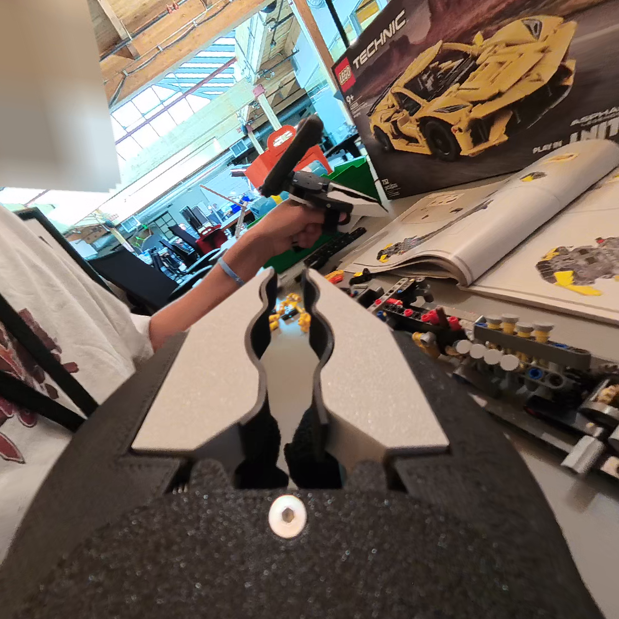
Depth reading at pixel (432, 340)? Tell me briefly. The z-distance from the camera to pixel (432, 340) is 21.0 centimeters.
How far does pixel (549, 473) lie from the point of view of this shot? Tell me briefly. The distance between the lens and pixel (549, 473) is 14.5 centimeters.
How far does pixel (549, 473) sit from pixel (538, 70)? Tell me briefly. distance from pixel (538, 70) to pixel (549, 473) is roughly 40.0 centimeters
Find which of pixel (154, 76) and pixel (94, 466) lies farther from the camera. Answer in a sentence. In this photo, of pixel (154, 76) and pixel (94, 466), the more distant one is pixel (154, 76).
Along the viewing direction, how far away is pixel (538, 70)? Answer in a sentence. As far as I can tell, pixel (538, 70) is 33.5 centimeters from the camera.
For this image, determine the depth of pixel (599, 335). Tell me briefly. The depth of pixel (599, 335) is 18.5 centimeters.
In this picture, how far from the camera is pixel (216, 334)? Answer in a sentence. Seen from the camera, pixel (216, 334) lies at a depth of 9.3 centimeters.
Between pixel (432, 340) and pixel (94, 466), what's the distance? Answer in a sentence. Pixel (94, 466) lies at a distance from pixel (432, 340) of about 19.5 centimeters.
